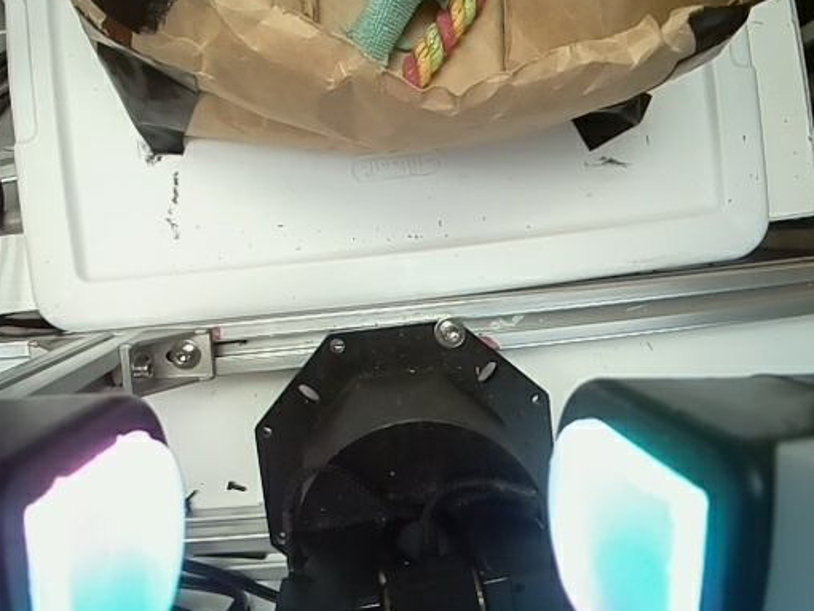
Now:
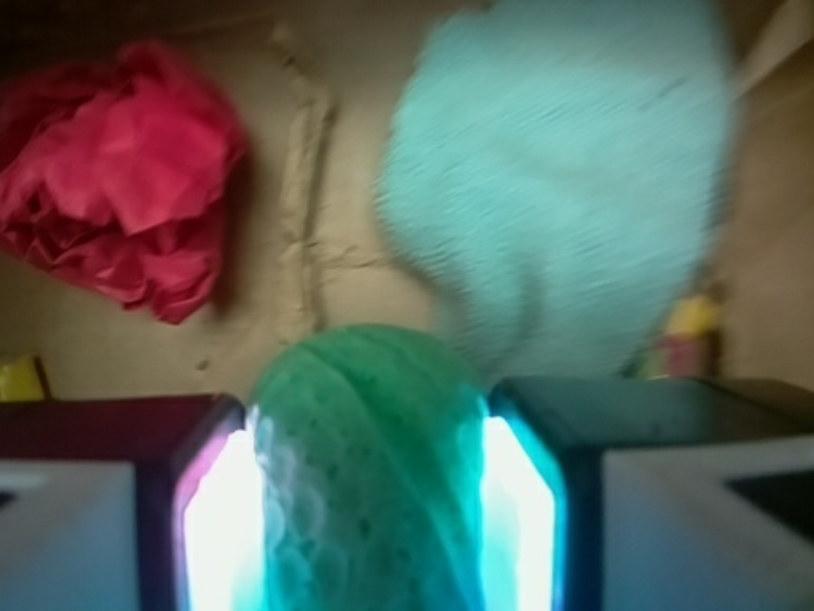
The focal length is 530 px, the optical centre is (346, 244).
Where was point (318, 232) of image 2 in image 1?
out of view
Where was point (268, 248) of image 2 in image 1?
out of view
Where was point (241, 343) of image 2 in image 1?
out of view
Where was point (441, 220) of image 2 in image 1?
out of view
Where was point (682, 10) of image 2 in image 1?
out of view
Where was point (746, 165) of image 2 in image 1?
out of view
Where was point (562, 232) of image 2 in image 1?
out of view
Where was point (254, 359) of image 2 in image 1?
out of view
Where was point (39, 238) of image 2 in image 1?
out of view
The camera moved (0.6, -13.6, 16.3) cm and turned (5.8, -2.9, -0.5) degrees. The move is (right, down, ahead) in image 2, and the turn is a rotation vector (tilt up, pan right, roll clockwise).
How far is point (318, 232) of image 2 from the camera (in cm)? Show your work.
In image 1: out of view, so can't triangulate
Estimated depth ≈ 14.1 cm
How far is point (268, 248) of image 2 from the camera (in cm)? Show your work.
In image 1: out of view, so can't triangulate
Estimated depth ≈ 13.9 cm
